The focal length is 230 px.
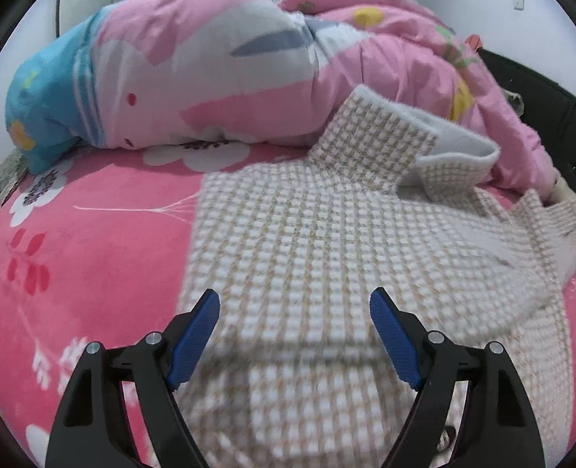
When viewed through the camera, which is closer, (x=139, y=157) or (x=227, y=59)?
(x=227, y=59)

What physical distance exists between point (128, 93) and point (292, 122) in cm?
25.1

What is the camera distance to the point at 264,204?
222mm

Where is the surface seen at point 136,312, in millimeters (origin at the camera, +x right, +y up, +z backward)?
(-125, -65, -155)

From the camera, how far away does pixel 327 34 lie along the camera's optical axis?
220 millimetres

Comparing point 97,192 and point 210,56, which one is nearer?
point 210,56

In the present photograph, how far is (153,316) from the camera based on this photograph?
0.155 meters

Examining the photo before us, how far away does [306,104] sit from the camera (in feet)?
0.834

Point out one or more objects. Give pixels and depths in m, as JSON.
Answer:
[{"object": "pink quilt", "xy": [203, 78], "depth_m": 0.226}]

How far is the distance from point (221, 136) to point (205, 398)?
13.24 inches

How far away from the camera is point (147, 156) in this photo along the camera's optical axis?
32.7cm

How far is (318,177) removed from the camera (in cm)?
26.1

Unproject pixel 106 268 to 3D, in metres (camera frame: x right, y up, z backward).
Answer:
(-0.180, -0.034, -0.177)

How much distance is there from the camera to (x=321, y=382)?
0.379 feet

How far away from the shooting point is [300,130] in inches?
11.53

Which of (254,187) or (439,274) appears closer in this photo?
(439,274)

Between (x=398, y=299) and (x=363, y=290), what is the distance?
0.030m

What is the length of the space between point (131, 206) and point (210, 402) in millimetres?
247
